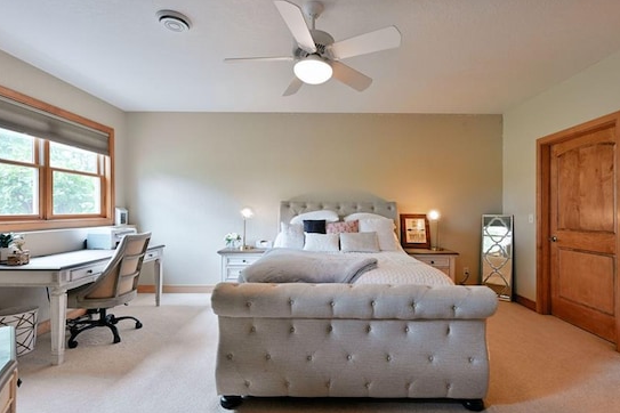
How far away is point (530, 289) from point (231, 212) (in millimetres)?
4214

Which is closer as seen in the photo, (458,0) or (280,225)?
(458,0)

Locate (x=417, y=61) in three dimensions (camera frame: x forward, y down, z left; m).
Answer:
(2.85, -1.37, -1.02)

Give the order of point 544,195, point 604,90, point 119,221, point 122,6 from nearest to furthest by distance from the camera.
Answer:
point 122,6, point 604,90, point 544,195, point 119,221

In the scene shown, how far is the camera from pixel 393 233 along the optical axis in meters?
3.91

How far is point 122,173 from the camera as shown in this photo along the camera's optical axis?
461 cm

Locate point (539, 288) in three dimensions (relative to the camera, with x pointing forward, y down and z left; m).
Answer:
(3.60, 1.01, -2.85)

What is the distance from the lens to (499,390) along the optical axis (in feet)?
6.56

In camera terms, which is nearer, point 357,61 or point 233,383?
point 233,383

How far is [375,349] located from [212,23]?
259 cm

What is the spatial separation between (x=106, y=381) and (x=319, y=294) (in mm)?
1753

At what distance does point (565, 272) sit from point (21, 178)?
5914 mm

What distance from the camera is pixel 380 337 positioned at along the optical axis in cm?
177

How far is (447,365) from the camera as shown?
1.74m

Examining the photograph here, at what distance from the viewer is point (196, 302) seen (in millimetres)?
4101

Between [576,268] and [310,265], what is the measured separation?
10.3 feet

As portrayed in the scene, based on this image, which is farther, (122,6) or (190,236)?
(190,236)

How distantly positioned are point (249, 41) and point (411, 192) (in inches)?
118

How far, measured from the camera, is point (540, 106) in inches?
142

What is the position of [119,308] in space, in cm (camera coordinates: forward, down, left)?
(395, 129, 239)

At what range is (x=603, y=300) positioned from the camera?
9.36 ft

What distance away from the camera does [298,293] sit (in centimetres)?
180

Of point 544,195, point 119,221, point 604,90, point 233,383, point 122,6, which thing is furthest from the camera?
point 119,221
